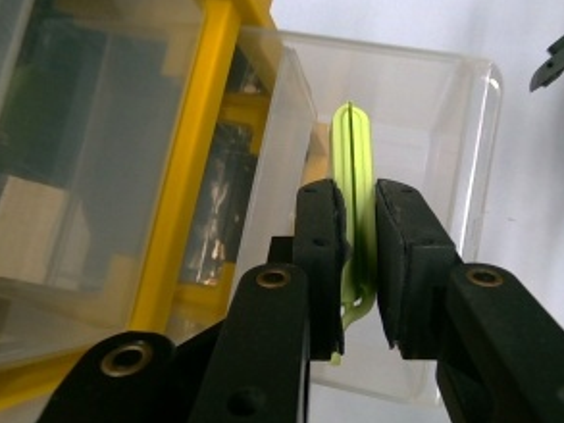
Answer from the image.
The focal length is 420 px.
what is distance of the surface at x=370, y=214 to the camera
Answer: 3.9 inches
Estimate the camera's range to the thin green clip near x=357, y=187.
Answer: 3.9 inches
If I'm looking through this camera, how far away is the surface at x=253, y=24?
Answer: 6.4 inches
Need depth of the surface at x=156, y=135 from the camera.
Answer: 5.5 inches
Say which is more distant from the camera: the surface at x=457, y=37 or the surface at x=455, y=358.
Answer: The surface at x=457, y=37
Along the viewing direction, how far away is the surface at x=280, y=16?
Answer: 14.8 inches
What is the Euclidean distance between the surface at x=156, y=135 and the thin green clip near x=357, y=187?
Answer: 2.9 inches
